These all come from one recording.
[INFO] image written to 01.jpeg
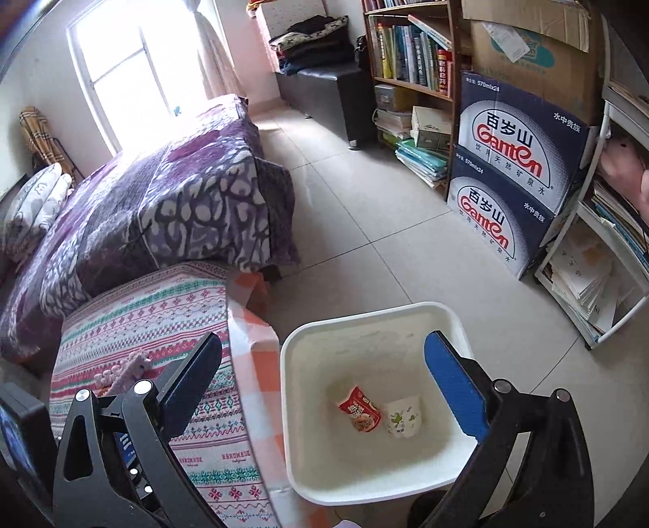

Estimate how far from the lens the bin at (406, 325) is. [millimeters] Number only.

321

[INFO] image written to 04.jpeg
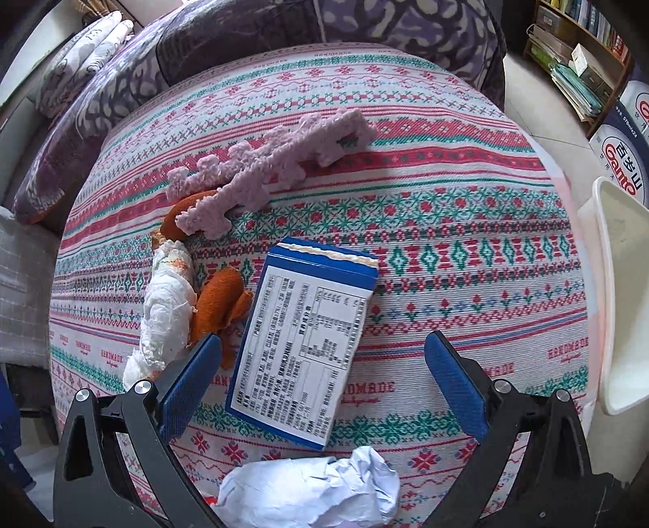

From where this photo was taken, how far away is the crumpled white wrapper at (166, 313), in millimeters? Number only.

103

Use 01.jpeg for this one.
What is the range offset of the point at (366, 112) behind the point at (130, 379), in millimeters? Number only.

684

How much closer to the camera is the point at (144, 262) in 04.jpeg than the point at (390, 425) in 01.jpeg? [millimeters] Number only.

222

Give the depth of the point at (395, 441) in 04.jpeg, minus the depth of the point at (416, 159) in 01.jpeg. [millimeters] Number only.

-669

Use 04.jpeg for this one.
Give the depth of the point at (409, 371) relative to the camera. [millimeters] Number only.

117

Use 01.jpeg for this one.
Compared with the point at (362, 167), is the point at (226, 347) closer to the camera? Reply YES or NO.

YES

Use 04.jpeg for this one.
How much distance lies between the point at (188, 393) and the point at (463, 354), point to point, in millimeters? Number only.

131

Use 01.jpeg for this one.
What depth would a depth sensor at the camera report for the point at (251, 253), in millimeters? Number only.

478

